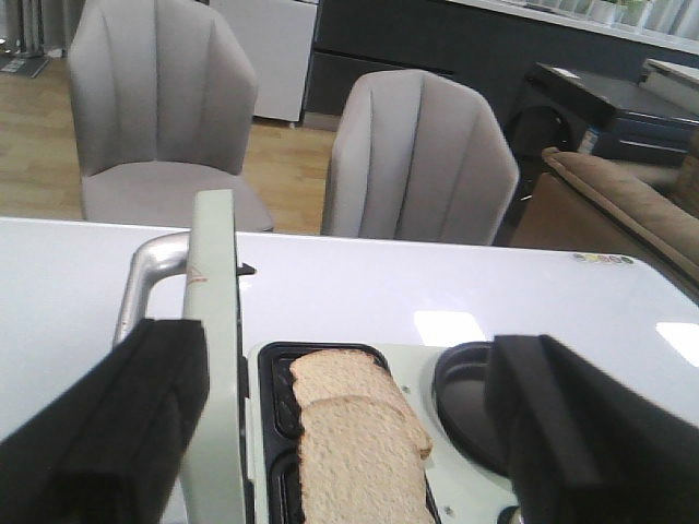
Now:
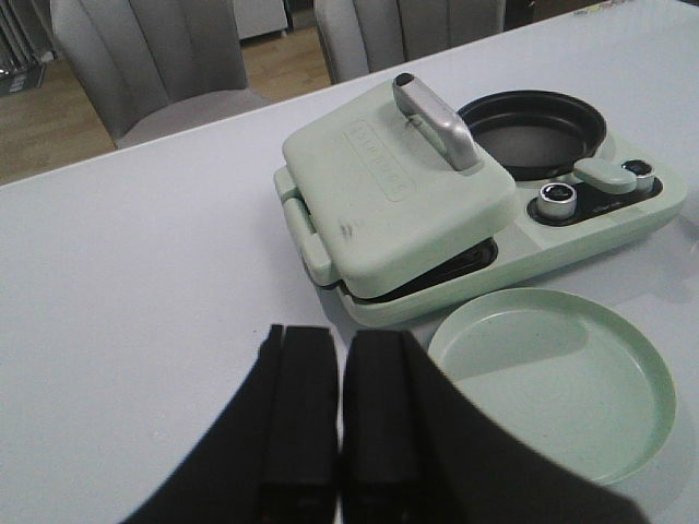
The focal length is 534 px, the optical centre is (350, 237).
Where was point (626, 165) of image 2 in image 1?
hidden
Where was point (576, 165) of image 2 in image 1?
hidden
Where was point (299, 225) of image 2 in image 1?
hidden
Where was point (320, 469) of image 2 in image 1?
on the gripper
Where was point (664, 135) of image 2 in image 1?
hidden
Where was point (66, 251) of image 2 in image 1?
out of view
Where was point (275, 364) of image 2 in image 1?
on the gripper
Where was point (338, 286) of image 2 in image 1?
out of view
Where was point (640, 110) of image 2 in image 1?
hidden
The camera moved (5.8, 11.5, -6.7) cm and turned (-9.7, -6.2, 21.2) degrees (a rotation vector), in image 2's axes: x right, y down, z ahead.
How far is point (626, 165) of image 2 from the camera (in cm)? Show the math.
In image 1: hidden, so can't triangulate
Depth by eye ≈ 51.1 cm
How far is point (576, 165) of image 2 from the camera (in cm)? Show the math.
In image 1: hidden, so can't triangulate
Depth by eye ≈ 50.3 cm
